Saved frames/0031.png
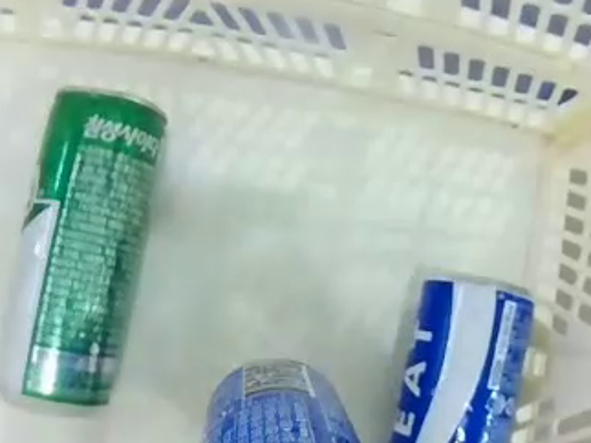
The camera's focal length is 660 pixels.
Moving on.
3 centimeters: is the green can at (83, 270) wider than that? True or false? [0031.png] true
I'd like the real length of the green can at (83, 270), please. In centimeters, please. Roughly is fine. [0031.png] 13
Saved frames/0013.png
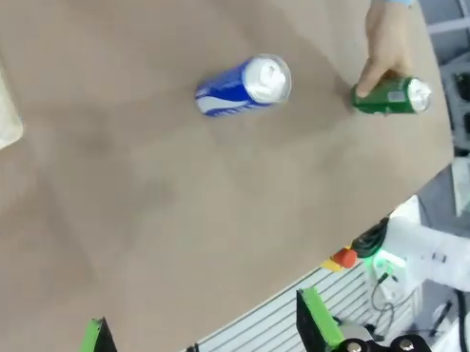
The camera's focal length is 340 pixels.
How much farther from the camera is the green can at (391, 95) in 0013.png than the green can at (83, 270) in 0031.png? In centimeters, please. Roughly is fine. 16
